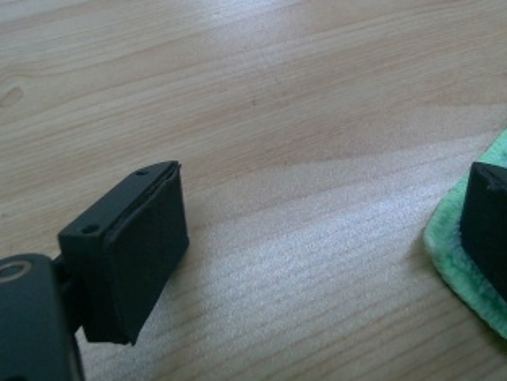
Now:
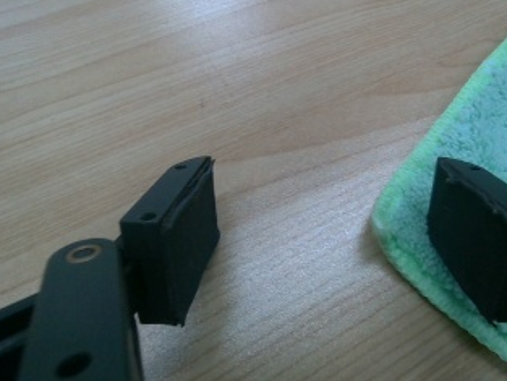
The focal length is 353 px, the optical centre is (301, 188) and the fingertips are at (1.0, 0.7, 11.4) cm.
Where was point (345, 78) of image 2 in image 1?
[404, 84]
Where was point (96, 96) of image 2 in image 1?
[146, 86]
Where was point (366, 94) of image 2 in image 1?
[426, 103]
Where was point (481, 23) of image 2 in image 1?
out of view
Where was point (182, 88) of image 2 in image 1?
[233, 83]
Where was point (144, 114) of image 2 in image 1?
[194, 108]
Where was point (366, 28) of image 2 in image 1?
[427, 31]
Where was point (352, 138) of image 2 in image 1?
[411, 149]
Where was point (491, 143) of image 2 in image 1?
out of view
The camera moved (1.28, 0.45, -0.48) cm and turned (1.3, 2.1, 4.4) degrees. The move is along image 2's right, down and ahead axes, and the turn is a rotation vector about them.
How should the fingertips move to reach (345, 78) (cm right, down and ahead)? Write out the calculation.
Same point in image 1: (404, 84)
Lens distortion: small
Without the rotation = (404, 84) rotated by (-1.3, -2.1, -4.4) degrees = (382, 87)
Shift in x = 382 - 345 = 37 px
Pixels from centre = 382 - 301 = 81 px
Depth = (focal length × move right - pixels from centre × move ahead) / shift = (353 × 1.28 - 81 × (-0.48)) / 37 = (451.84 - (-38.88)) / 37 = 490.72 / 37 = 13.3 cm
Right of the camera = (x - centre x) × depth / focal length = (345 - 301) × 13.3 / 353 = 1.7 cm
Down from the camera = (y - centre y) × depth / focal length = (78 - 188) × 13.3 / 353 = -4.1 cm
From the fingertips = (right, down, depth) - fingertips = (1.7, -4.1, 13.3) - (1.0, 0.7, 11.4) = (0.7, -4.8, 1.9) cm
Between the fingers? no
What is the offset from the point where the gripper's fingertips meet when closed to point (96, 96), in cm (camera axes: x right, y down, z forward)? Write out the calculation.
Same point in image 1: (146, 86)
Lens distortion: small
Without the rotation = (146, 86) rotated by (-1.3, -2.1, -4.4) degrees = (124, 106)
Shift in x = 124 - 96 = 28 px
Pixels from centre = 124 - 301 = -177 px
Depth = (focal length × move right - pixels from centre × move ahead) / shift = (353 × 1.28 - (-177) × (-0.48)) / 28 = (451.84 - 84.96) / 28 = 366.88 / 28 = 13.1 cm
Right of the camera = (x - centre x) × depth / focal length = (96 - 301) × 13.1 / 353 = -7.6 cm
Down from the camera = (y - centre y) × depth / focal length = (96 - 188) × 13.1 / 353 = -3.4 cm
From the fingertips = (right, down, depth) - fingertips = (-7.6, -3.4, 13.1) - (1.0, 0.7, 11.4) = (-8.6, -4.1, 1.7) cm
Between the fingers? no
